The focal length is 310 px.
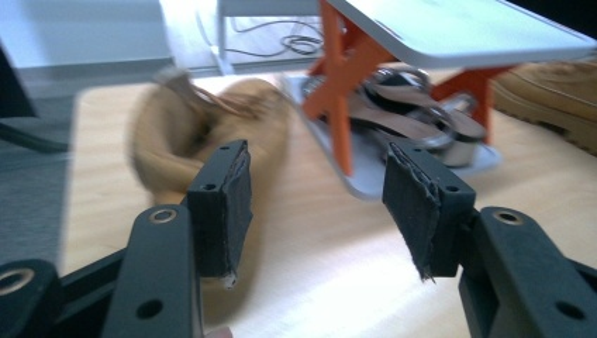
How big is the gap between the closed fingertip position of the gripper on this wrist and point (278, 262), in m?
0.194

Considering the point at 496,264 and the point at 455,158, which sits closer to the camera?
the point at 496,264

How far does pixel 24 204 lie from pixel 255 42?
1.530 metres

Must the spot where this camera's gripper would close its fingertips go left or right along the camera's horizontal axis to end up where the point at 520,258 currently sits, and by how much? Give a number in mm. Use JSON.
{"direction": "right", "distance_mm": 38}

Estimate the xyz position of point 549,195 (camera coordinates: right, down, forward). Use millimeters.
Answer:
(330, 34, 397)

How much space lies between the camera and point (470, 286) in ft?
0.233

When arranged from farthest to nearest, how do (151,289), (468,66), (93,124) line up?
1. (93,124)
2. (468,66)
3. (151,289)

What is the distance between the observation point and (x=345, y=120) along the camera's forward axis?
0.342 metres

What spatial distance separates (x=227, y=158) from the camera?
3.68 inches

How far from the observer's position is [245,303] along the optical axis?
24.9 cm

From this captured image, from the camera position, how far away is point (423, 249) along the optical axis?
0.083 meters

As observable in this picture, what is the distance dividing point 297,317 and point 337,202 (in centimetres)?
13.1

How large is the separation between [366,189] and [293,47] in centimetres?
190.3

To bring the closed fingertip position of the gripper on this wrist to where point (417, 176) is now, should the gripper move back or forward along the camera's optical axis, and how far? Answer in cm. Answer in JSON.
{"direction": "back", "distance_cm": 2.1}

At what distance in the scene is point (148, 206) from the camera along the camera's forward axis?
0.300 m

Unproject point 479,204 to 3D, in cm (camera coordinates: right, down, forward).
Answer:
(21.8, 4.3, 36.6)

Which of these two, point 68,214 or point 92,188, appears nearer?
point 68,214

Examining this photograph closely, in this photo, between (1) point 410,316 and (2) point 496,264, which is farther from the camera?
(1) point 410,316

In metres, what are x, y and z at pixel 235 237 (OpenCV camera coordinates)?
(-0.018, 0.020, 0.088)

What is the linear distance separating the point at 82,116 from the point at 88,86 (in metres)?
1.284

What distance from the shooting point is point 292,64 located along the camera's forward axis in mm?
1878

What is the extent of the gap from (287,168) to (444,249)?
28.8 cm

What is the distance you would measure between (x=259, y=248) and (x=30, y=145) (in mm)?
1176

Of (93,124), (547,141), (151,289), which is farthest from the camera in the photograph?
(547,141)

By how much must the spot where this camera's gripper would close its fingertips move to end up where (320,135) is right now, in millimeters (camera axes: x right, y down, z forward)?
(24, -39, 291)

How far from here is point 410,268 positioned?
0.962 ft

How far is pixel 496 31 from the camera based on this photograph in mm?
293
